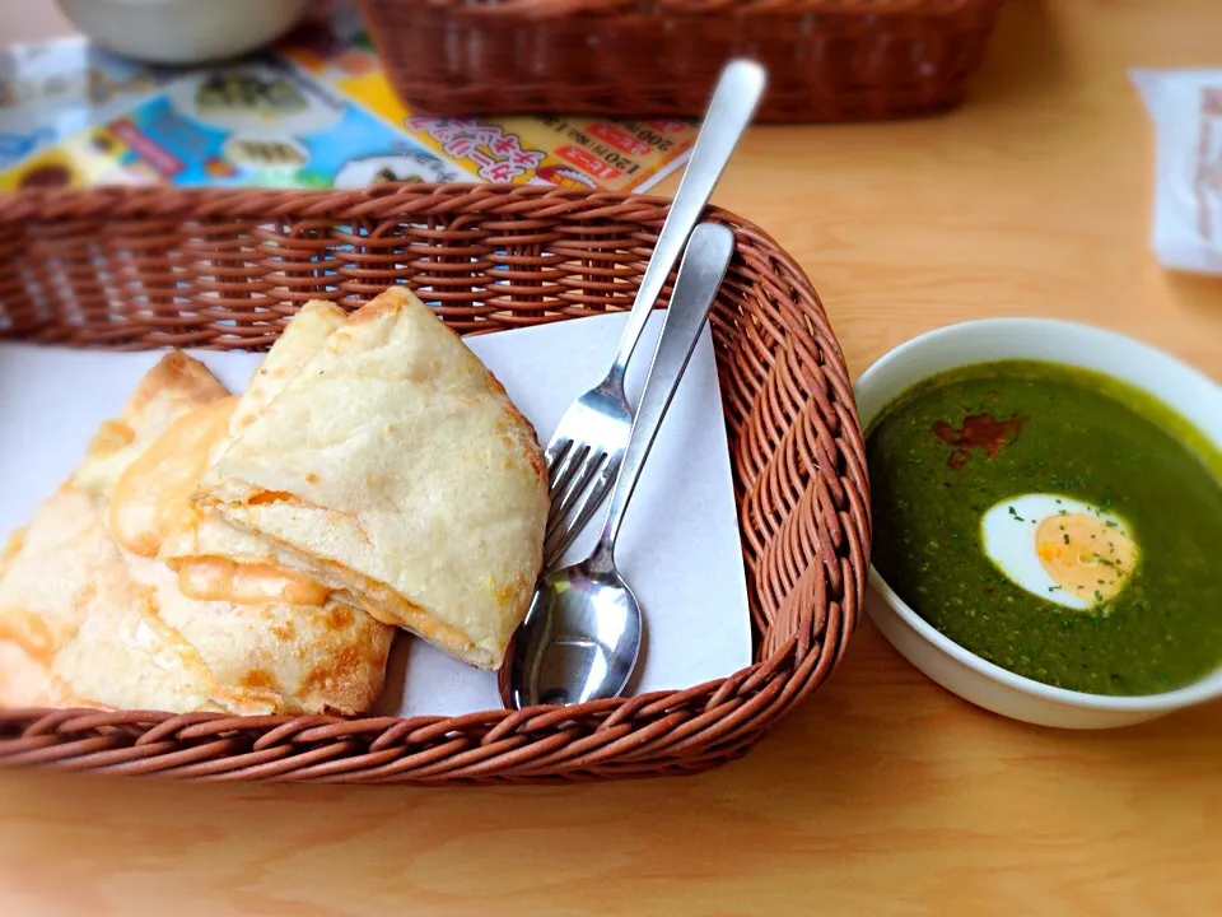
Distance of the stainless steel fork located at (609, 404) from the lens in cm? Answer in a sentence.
It's 43.1 cm away.
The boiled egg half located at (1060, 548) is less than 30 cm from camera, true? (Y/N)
N
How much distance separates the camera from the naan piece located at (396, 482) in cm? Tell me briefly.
Looks like 38.3 cm.
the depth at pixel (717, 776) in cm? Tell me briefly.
38.0 cm, roughly.
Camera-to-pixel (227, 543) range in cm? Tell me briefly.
Close to 37.5 cm.
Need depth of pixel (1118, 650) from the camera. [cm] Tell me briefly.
About 38.7 cm.
